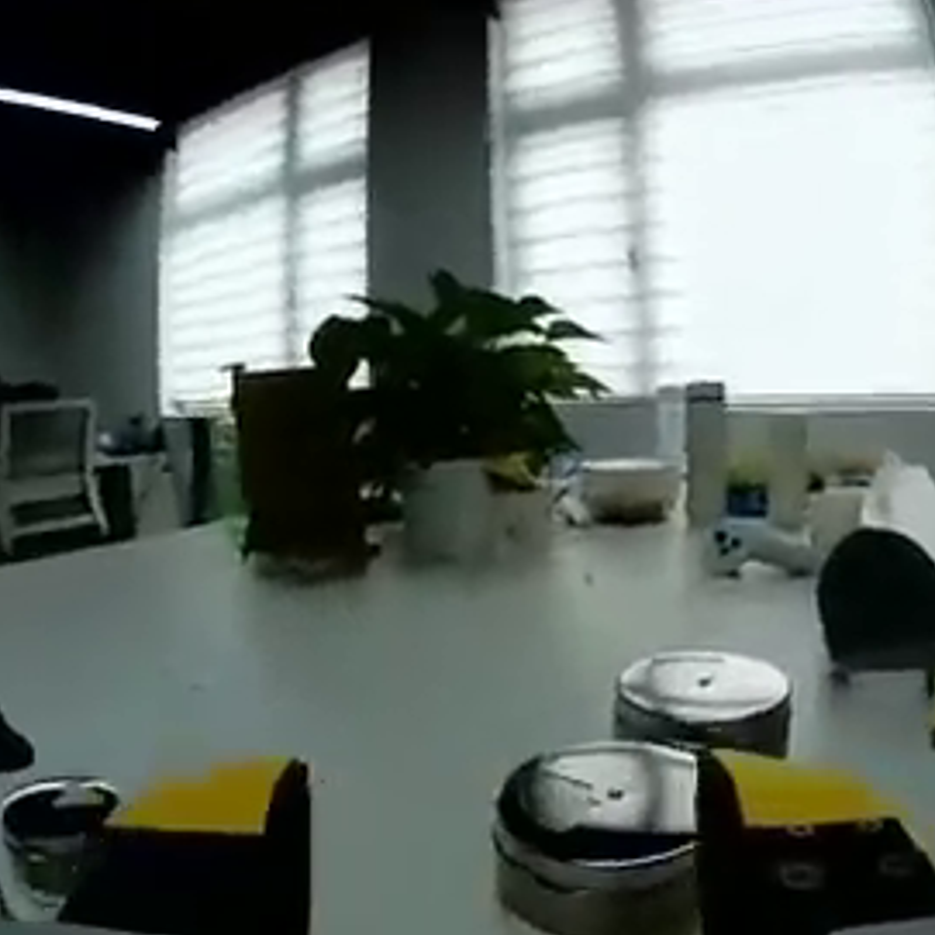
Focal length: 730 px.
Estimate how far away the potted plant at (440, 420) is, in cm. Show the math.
Actual span ≈ 29.9 cm
Opposite edges: (361, 453), (575, 365)
Span in pixels = √((575 - 361)² + (453 - 365)²) = 231 px
Distance from the camera = focal length × actual span / span in pixels = 730 × 29.9 / 231 = 94.5 cm
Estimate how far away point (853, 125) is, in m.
2.079
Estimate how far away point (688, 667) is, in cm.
22.1
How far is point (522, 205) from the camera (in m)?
2.773
